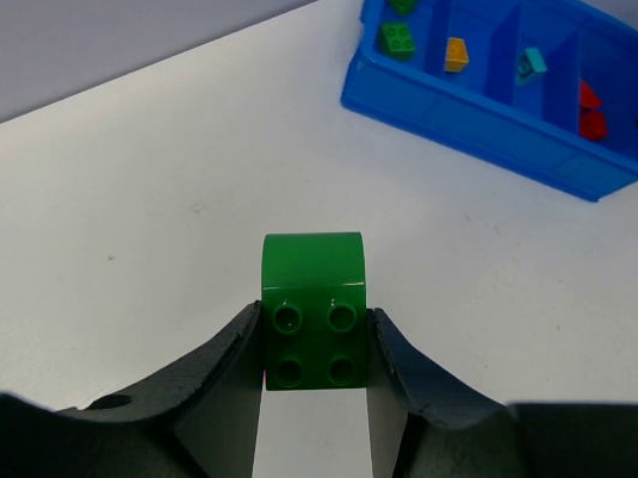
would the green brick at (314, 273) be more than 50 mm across No
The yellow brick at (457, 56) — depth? ~522 mm
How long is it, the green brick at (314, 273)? ~48 mm
